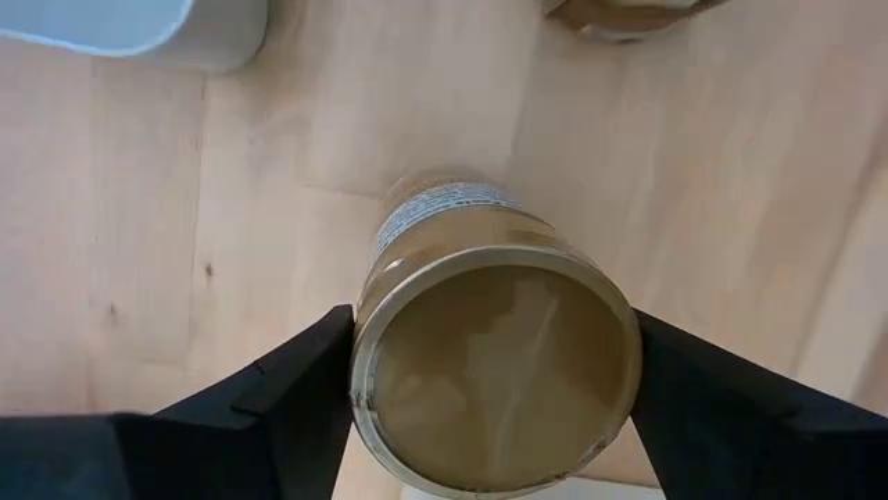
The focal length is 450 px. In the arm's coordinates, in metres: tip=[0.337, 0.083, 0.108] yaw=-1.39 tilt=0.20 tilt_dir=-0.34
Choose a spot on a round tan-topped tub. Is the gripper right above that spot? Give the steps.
Round tan-topped tub: at (494, 368)
Spot straight below the gripper: (489, 333)
Gap right in the picture ~ -0.004 m
Gap up in the picture ~ 0.001 m
Picture right, in the arm's axes = (cos(yaw), sin(yaw)) = (cos(-1.39), sin(-1.39)) = (0.180, -0.984)
Picture up, in the arm's axes = (-sin(yaw), cos(yaw)) = (0.984, 0.180)
Move = gap right * picture right + gap up * picture up = -0.004 * (0.180, -0.984) + 0.001 * (0.984, 0.180) = (0.000, 0.004) m
New position = tip + move = (0.337, 0.083) + (0.000, 0.004) = (0.337, 0.087) m
Length of the move = sqrt(0.000**2 + 0.004**2) = 0.004 m
Lined up (within 0.02 m)? 0.004 < 0.02, so yes
